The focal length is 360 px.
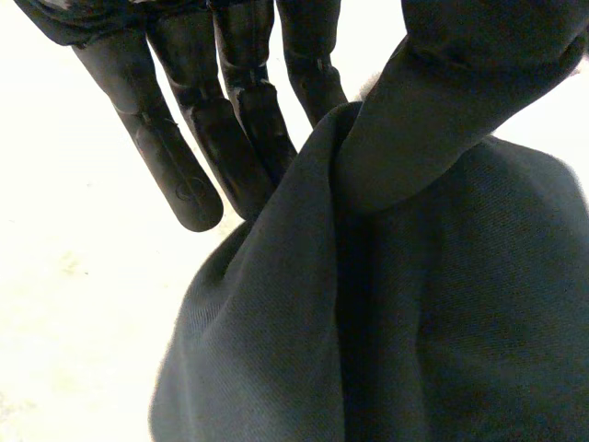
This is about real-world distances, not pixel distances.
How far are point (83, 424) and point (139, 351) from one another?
142 mm

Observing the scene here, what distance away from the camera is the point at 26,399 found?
0.588m

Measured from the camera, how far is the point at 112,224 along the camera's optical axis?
659 mm

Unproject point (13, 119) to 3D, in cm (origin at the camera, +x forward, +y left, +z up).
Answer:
(61.3, 48.3, 18.0)

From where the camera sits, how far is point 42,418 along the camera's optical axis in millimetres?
594

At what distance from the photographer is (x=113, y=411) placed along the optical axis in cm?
63.2

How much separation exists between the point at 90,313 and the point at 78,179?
0.241m

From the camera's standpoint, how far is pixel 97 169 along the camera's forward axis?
2.156ft

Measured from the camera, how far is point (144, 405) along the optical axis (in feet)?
2.134

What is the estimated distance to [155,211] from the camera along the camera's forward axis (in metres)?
0.688

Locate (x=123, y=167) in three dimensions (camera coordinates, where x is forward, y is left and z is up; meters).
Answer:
(0.674, 0.322, 0.107)

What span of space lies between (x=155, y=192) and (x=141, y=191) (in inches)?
0.97

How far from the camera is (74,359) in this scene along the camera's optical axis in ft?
2.025

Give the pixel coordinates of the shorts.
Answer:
[413,322]

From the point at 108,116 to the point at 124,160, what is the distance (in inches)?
3.46
